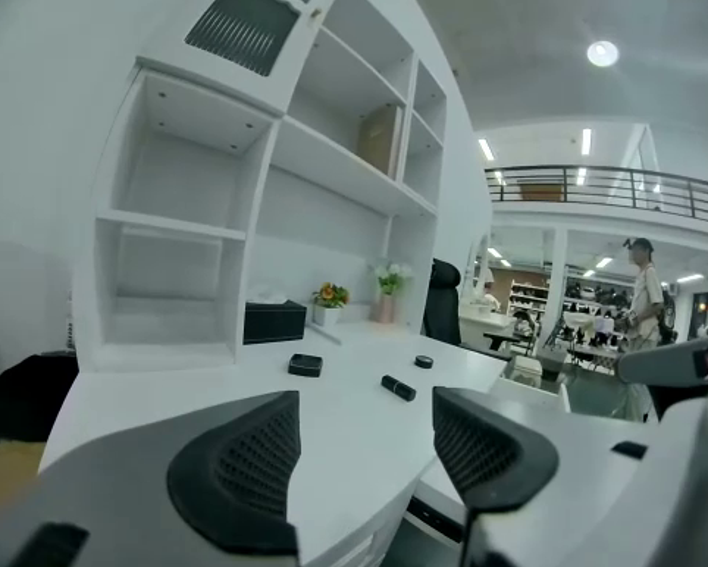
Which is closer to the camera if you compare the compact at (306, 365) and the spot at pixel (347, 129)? The compact at (306, 365)
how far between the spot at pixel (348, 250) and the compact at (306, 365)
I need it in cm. 55.7 centimetres
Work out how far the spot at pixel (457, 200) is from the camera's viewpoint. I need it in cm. 152.6 centimetres
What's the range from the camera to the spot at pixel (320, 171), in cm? 62.8 centimetres
